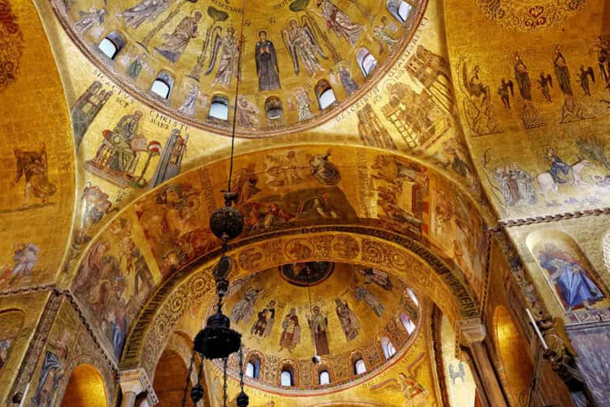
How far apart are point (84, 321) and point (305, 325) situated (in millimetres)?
10007

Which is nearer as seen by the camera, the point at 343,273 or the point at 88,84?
the point at 88,84

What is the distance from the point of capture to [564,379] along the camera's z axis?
25.3 feet

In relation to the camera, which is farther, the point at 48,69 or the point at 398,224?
the point at 398,224

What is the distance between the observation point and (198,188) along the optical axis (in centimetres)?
1353

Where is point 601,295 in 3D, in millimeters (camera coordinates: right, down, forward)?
(4797, 1489, 8785)

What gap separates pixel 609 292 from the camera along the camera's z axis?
878 centimetres

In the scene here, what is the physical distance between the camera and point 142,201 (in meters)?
12.7

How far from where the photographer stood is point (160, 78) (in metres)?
14.5

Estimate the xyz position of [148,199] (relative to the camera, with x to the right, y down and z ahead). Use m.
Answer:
(-3.49, -0.10, 12.84)

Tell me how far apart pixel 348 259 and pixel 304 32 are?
249 inches

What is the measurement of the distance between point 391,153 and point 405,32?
2.82 metres

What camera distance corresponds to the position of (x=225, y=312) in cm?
1799

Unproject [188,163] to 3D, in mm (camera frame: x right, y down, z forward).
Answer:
(-2697, -917, 13300)

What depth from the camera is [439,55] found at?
12.5 metres

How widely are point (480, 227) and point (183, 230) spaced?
700 cm

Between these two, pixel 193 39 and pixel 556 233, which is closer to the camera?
pixel 556 233

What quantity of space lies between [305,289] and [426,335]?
4803 millimetres

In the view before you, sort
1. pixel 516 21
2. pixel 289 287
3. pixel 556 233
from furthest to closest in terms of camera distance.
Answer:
pixel 289 287, pixel 516 21, pixel 556 233

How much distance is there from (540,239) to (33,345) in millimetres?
9089

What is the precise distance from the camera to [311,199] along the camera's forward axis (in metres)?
14.6

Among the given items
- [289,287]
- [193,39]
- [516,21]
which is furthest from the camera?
[289,287]

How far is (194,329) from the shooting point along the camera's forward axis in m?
14.8
